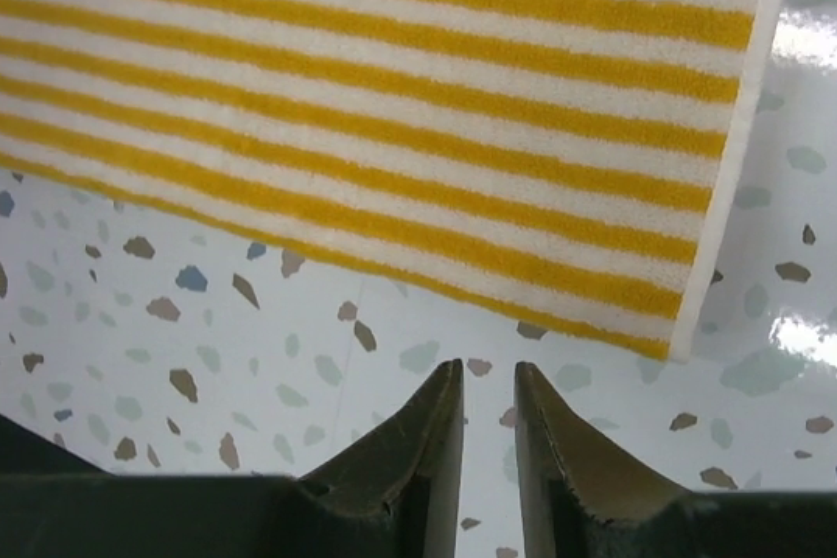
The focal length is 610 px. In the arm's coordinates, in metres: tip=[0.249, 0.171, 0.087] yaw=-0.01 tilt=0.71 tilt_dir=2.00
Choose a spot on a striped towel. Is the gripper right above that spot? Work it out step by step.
Striped towel: pixel (492, 114)
Spot straight below the gripper: (565, 301)
Gap right in the image ≈ -0.028 m
Gap up in the image ≈ 0.066 m
Image right, in the arm's axes = (cos(yaw), sin(yaw)) = (cos(-0.01), sin(-0.01)) = (1.000, -0.010)
Image up, in the arm's axes = (-sin(yaw), cos(yaw)) = (0.010, 1.000)
Move = gap right × image right + gap up × image up = -0.028 × (1.000, -0.010) + 0.066 × (0.010, 1.000) = (-0.027, 0.066) m
Target = tip + move = (0.249, 0.171) + (-0.027, 0.066) = (0.222, 0.237) m
Length of the move = √((-0.027)² + 0.066²) = 0.071 m
Lined up (within 0.02 m)? 0.071 ≥ 0.02, so no
